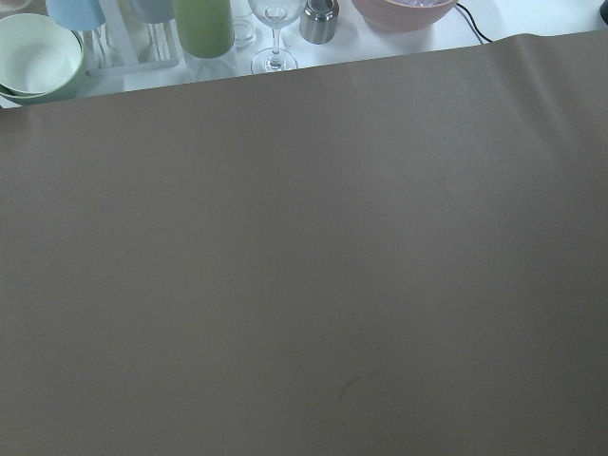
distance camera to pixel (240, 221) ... 48.0 cm.
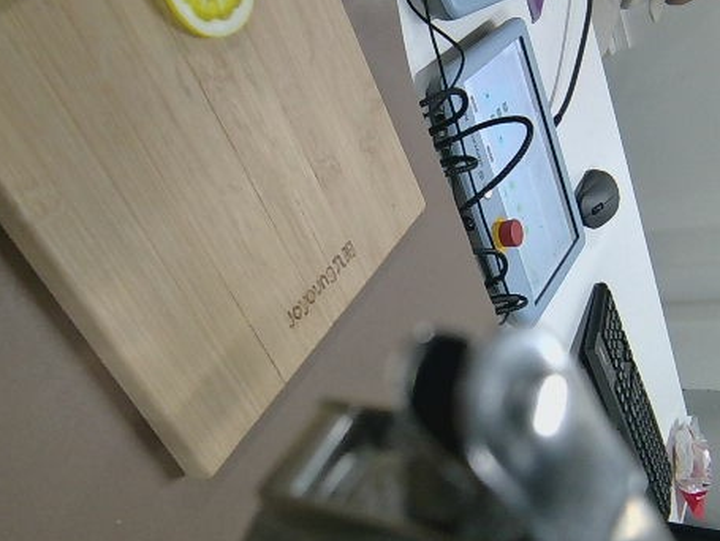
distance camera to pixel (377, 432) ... 19.9 cm.
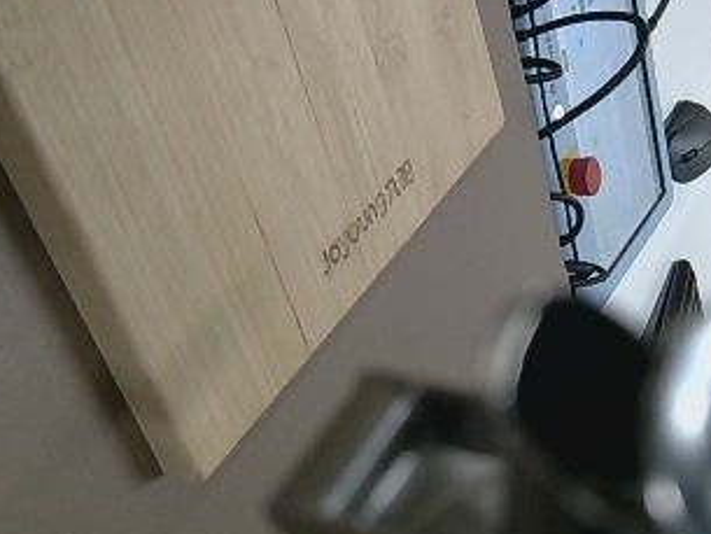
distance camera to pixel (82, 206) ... 29.6 cm.
